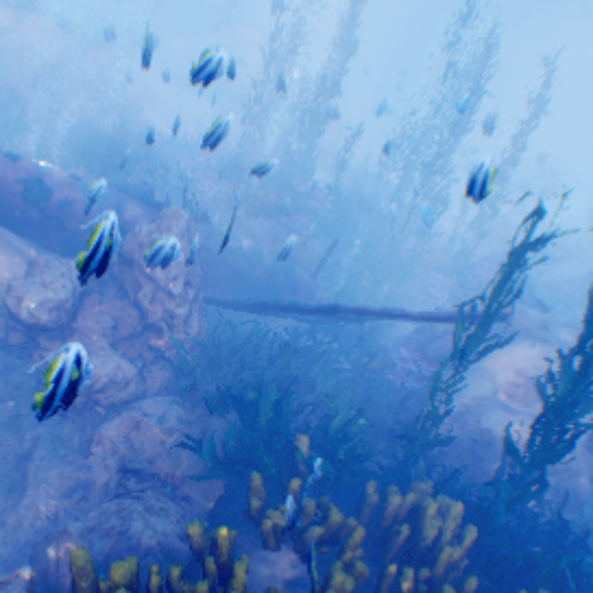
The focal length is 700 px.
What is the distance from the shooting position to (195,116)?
1622 inches

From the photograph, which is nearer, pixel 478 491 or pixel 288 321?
pixel 478 491

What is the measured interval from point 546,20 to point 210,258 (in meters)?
49.1

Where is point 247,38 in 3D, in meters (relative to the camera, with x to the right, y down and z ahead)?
(-3.59, -16.37, 48.34)

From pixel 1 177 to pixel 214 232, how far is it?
461 centimetres

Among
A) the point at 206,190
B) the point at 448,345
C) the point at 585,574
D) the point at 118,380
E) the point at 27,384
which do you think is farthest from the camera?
the point at 206,190

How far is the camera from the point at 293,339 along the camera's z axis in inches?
540

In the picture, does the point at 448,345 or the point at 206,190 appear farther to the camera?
the point at 206,190

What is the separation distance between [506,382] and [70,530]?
800 cm

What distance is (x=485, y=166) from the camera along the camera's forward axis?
6162mm

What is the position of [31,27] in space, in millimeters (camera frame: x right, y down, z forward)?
(-10079, -9963, 26718)

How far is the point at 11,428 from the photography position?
417 inches

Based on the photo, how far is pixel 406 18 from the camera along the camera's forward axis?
273ft

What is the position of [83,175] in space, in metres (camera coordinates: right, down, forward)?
(-4.69, -2.58, 15.21)

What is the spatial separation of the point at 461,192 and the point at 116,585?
164ft

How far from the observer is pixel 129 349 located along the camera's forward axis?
11.2 m

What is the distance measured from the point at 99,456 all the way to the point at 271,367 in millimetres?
4184

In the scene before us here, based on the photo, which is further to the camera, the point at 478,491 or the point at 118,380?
the point at 118,380

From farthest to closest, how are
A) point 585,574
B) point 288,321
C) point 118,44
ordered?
point 118,44
point 288,321
point 585,574

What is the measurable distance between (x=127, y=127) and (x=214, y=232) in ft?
50.7

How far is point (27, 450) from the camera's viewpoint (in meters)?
10.2

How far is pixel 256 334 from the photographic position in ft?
42.3

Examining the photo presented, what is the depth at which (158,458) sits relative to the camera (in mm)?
8909
